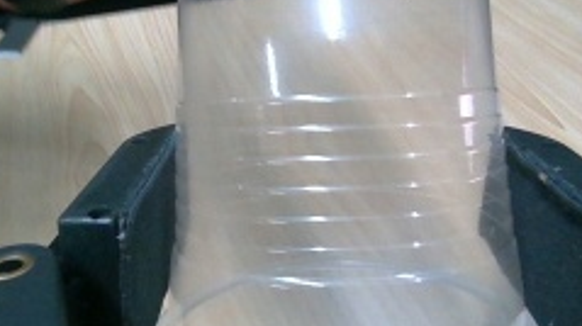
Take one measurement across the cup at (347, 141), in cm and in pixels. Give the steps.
Physical span ≈ 5.7 cm
Opposite edges: (178, 141), (502, 141)
Span in the image = 502 - 178 = 324 px
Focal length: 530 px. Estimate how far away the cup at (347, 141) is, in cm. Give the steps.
Distance from the camera = focal length * physical span / span in the image = 530 * 5.7 / 324 = 9.3 cm
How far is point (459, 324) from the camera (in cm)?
8.6
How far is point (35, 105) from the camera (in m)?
0.334
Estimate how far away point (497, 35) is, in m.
0.417
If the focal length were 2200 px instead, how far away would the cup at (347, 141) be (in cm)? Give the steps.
Distance from the camera = focal length * physical span / span in the image = 2200 * 5.7 / 324 = 38.7 cm
